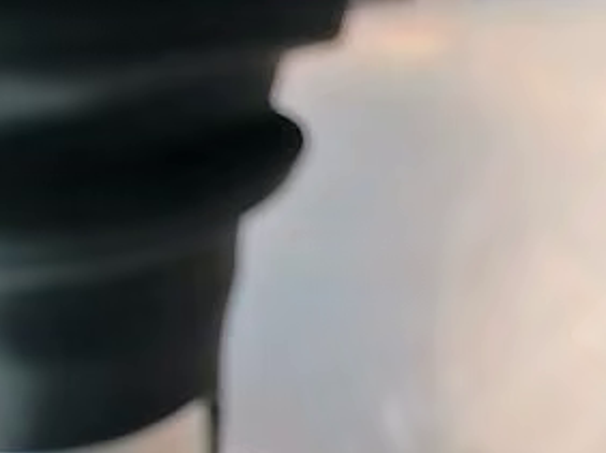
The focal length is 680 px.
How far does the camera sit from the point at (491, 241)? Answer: Roughly 9.0 cm from the viewpoint.
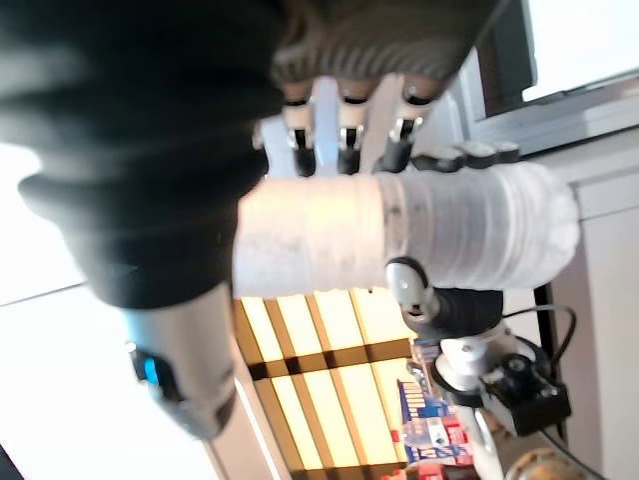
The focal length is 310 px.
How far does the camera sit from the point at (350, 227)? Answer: Roughly 15.0 cm from the viewpoint.
